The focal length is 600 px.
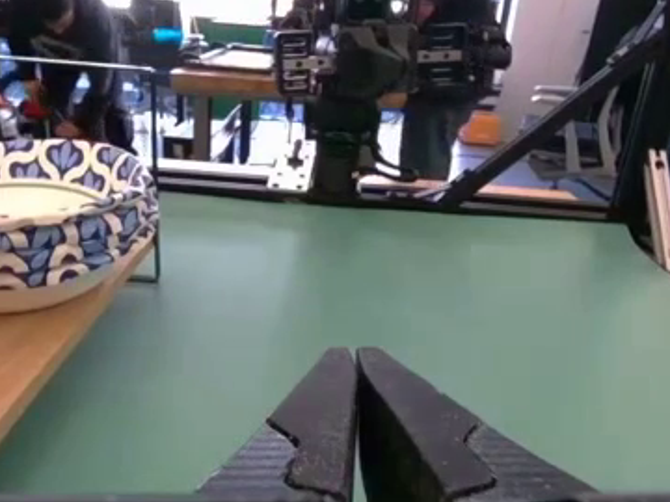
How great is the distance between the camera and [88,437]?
335 millimetres

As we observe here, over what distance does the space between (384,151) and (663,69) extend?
332 millimetres

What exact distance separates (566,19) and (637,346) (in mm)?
4536

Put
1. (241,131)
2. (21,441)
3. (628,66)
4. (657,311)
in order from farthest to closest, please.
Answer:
(241,131) → (628,66) → (657,311) → (21,441)

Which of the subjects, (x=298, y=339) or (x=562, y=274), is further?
(x=562, y=274)

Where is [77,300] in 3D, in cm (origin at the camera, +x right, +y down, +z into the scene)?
(-17.1, 3.3, 38.7)

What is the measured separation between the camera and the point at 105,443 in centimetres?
33.1

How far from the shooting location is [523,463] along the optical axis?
6.5cm

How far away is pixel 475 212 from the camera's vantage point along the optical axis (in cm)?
79.1

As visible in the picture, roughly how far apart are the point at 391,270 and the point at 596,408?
24.0 centimetres

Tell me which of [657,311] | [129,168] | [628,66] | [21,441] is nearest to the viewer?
[21,441]

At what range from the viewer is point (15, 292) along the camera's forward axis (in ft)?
1.096

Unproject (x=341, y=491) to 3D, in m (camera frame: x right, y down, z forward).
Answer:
(0.001, 0.024, 0.059)

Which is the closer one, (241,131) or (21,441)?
(21,441)

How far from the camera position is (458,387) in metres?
0.426

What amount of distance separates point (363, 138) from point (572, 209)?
29.5 cm

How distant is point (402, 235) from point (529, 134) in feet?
0.654

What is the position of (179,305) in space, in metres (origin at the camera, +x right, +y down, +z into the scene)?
(-0.130, 0.046, 0.494)

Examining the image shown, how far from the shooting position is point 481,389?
1.399 feet

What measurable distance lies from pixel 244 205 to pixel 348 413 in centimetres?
68.8

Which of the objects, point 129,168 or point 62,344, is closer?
point 62,344

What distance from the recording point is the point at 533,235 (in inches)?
29.50

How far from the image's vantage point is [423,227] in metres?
0.733
